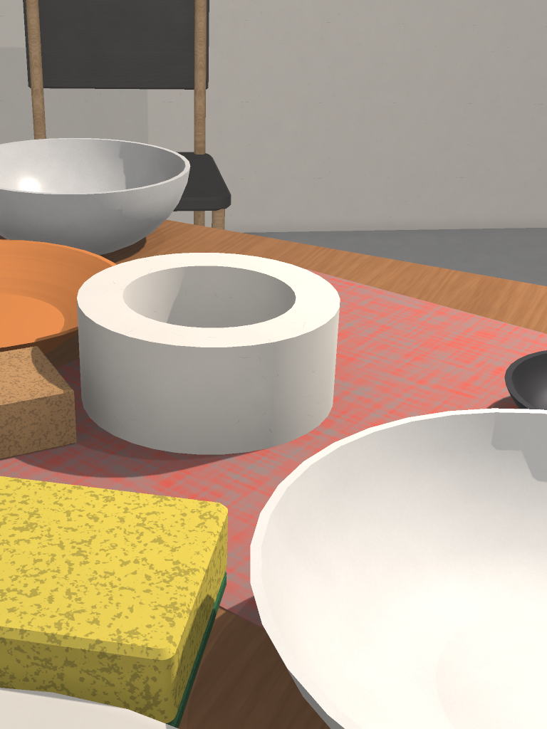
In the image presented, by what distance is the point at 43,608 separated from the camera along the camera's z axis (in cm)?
27.2

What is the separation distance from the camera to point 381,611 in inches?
12.21

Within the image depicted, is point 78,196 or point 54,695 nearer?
point 54,695

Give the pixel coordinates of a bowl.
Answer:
[87, 173]

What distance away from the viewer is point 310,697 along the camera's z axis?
0.23m

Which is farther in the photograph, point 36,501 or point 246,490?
point 246,490

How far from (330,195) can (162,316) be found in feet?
9.88

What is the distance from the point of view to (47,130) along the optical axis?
3180 millimetres

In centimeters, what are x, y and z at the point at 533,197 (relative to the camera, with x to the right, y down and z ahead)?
(91.4, -58.8, 356.2)

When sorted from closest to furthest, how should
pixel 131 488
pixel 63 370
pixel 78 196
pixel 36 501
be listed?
pixel 36 501 → pixel 131 488 → pixel 63 370 → pixel 78 196

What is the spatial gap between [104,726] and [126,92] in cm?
309.7

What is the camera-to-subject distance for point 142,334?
402 mm

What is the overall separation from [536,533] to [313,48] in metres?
3.06

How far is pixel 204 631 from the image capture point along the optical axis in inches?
11.88

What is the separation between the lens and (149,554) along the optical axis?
0.971ft

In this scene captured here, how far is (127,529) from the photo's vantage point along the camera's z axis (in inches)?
12.11

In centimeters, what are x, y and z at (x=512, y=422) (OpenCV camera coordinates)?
(8.3, 2.0, 35.3)
